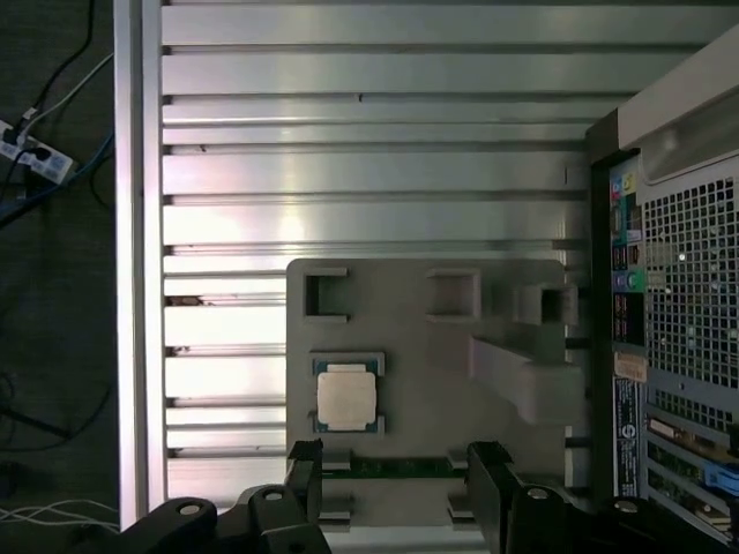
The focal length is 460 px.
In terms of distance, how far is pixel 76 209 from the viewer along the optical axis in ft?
3.758

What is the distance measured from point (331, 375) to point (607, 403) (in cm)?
21.1

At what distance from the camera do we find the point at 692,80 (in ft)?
0.786

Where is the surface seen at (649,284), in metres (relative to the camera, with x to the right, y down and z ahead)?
(0.187, 0.001, 0.302)

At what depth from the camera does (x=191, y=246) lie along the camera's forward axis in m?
0.358

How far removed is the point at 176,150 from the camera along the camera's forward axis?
1.180 feet

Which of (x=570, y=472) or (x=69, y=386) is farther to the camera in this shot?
(x=69, y=386)

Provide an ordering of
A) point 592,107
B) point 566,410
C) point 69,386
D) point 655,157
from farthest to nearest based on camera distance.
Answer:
point 69,386 → point 592,107 → point 655,157 → point 566,410

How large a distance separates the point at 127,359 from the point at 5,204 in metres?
1.060

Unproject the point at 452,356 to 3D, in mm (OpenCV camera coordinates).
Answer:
(64, 57, 353)

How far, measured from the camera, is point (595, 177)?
0.346 meters

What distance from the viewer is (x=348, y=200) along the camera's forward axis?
0.359 meters

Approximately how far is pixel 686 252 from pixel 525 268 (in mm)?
111

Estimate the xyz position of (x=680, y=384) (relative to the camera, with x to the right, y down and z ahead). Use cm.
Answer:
(18.9, 6.2, 27.4)

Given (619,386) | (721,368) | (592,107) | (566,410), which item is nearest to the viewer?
(566,410)

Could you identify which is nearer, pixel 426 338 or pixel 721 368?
pixel 721 368

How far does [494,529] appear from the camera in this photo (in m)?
0.112

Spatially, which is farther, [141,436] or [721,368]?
[141,436]

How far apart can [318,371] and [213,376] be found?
0.283ft

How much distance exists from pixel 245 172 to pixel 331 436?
214mm

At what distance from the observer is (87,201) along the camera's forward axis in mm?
1146

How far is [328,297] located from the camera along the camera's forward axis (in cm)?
35.1

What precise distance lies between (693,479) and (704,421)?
4.7 centimetres
